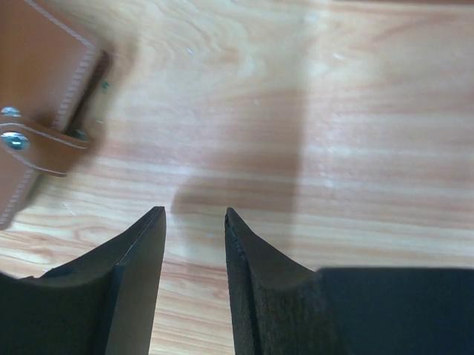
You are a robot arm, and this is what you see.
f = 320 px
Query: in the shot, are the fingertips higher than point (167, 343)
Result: Yes
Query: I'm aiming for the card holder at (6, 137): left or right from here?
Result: Left
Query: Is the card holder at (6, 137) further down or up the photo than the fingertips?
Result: Up
